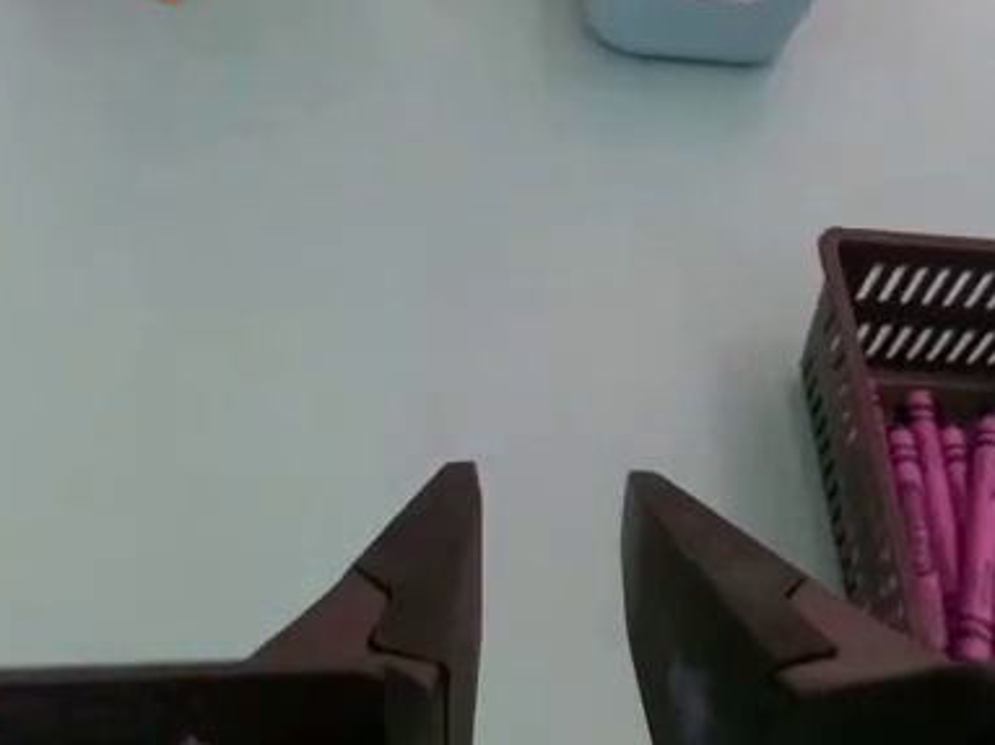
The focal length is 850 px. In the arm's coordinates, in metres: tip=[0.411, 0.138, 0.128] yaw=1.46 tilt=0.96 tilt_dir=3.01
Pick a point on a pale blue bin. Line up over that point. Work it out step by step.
Pale blue bin: at (650, 22)
Where the gripper would land: (501, 724)
Gap right in the picture ≈ 0.061 m
Gap up in the picture ≈ 0.260 m
Picture right, in the arm's axes = (cos(yaw), sin(yaw)) = (cos(1.46), sin(1.46)) = (0.111, 0.994)
Picture up, in the arm's axes = (-sin(yaw), cos(yaw)) = (-0.994, 0.111)
Move = gap right * picture right + gap up * picture up = 0.061 * (0.111, 0.994) + 0.260 * (-0.994, 0.111) = (-0.252, 0.089) m
Target = tip + move = (0.411, 0.138) + (-0.252, 0.089) = (0.159, 0.227) m
Length of the move = sqrt((-0.252)^2 + 0.089^2) = 0.267 m
Lined up before moving (within 0.02 m)? 0.267 >= 0.02, so no
